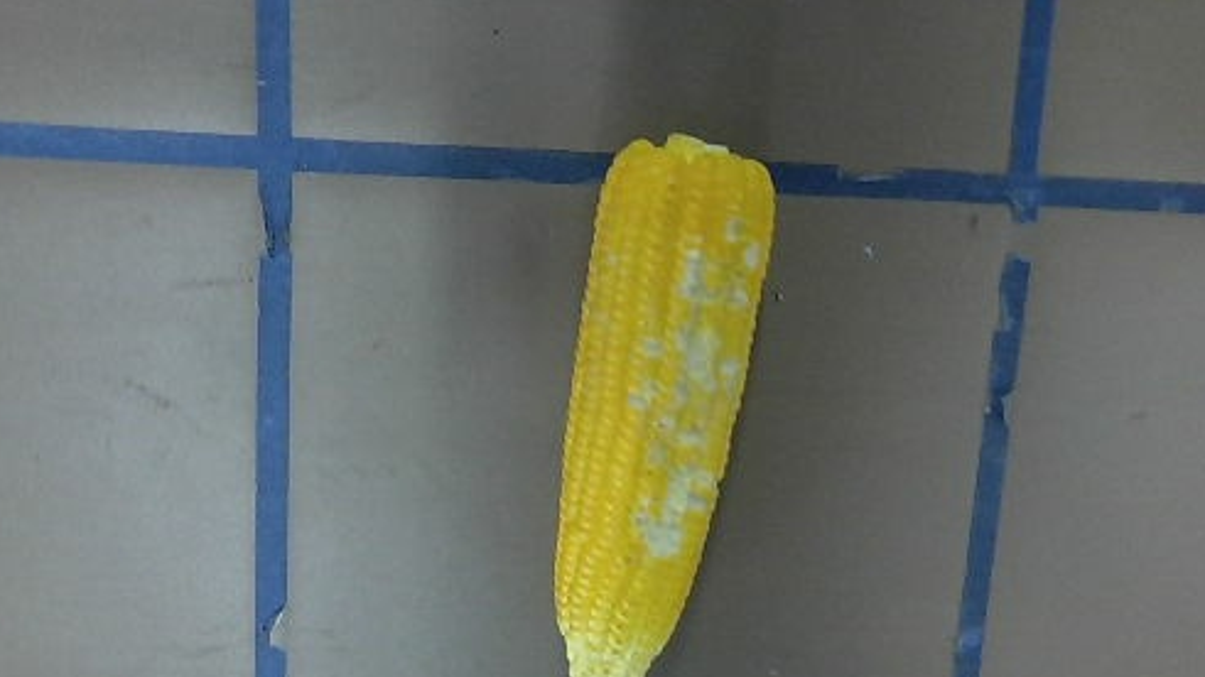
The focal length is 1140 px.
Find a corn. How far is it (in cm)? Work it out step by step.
Pixel: (683, 229)
Opposite edges: (568, 419), (727, 445)
Span in the image = sqrt((727 - 568)^2 + (445 - 419)^2) = 161 px
Real span: about 4.9 cm
Distance from the camera = focal length * real span / span in the image = 1140 * 4.9 / 161 = 34.7 cm
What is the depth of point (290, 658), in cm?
37.6
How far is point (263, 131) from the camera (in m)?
0.341
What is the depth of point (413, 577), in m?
0.375
